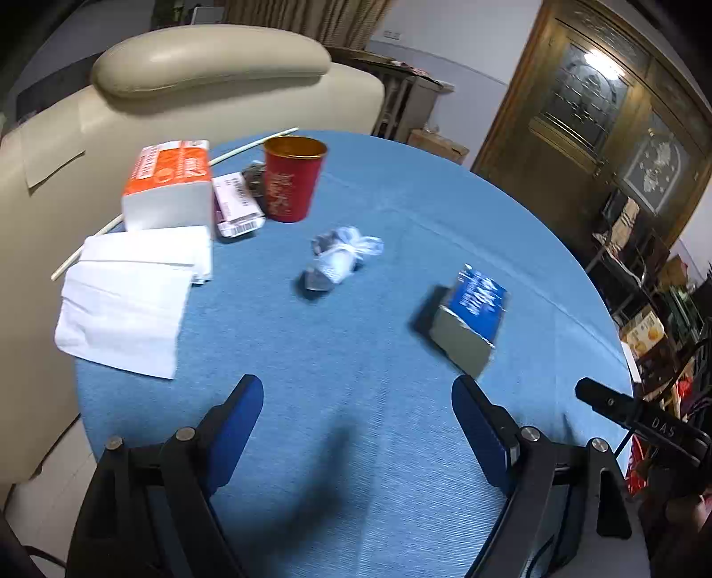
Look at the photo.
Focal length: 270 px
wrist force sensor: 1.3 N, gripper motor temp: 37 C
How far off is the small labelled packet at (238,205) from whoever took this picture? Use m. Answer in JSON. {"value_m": 0.260}
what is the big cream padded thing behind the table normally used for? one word Sitting
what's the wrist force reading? 1.3 N
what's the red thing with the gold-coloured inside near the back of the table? It's a red cup with gold-coloured markings on its side.
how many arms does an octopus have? An octopus has eight arms.
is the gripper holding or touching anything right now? No, the jaws are open and not holding or touching any object.
